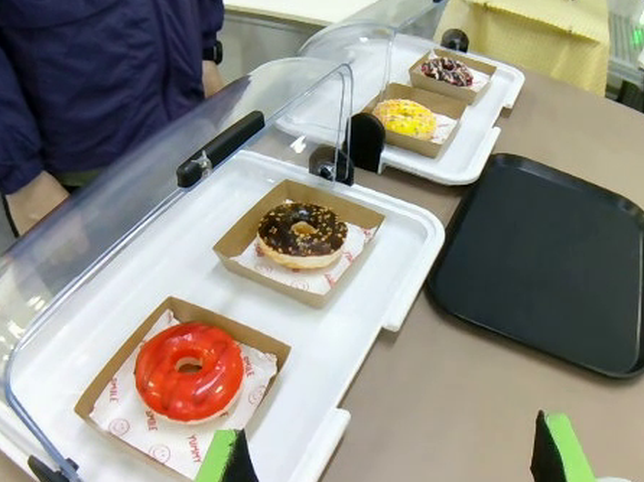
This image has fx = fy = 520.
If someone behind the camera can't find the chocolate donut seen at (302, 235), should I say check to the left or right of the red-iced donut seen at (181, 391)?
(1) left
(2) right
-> (2) right
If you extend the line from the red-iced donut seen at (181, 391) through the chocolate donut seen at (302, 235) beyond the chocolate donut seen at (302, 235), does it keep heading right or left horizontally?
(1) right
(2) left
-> (1) right
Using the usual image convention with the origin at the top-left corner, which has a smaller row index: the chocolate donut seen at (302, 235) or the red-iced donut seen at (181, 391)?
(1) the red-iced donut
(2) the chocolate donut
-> (2) the chocolate donut
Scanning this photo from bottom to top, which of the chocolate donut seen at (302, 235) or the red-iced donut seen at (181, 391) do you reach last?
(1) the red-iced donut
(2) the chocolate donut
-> (2) the chocolate donut
